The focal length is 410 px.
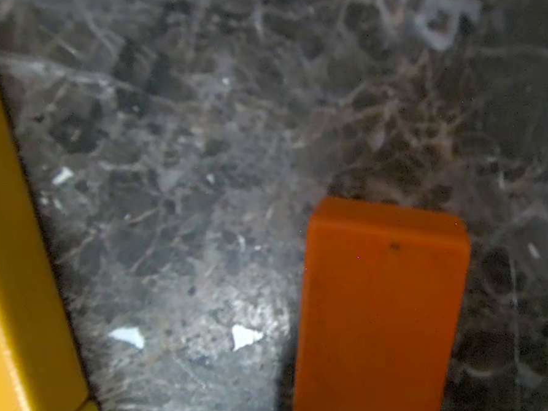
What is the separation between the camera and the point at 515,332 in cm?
8.0

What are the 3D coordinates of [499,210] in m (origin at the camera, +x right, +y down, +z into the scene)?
(0.044, 0.001, 0.074)

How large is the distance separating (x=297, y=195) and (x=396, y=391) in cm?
4.1

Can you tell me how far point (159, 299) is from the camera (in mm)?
104

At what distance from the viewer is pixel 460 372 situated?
0.284 ft

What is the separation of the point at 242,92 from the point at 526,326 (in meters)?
0.074

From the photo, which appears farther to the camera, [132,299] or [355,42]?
[132,299]

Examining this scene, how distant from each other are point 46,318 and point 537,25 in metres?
0.115

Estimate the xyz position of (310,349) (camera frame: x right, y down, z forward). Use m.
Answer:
(0.007, 0.025, 0.079)

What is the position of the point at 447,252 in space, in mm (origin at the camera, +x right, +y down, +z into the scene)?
(29, 8, 66)

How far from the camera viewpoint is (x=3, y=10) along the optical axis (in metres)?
0.093

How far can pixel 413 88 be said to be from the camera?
73 mm

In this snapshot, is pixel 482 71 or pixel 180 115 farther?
pixel 180 115

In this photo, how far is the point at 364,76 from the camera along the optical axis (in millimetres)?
75

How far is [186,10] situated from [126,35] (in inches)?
0.51

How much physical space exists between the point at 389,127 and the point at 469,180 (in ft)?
0.061

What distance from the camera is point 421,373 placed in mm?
73

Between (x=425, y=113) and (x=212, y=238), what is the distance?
0.051 m

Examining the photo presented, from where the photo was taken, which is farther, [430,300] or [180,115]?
[180,115]

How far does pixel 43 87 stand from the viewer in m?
0.096

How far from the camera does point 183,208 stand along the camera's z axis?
9.5cm
